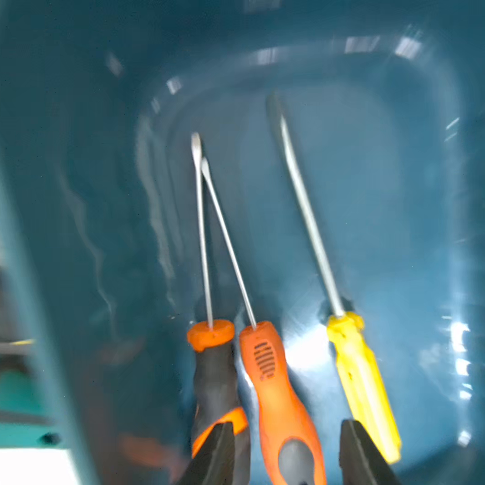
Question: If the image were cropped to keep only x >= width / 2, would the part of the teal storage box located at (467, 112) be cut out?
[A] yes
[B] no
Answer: B

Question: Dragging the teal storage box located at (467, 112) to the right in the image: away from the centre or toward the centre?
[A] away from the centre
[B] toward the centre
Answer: A

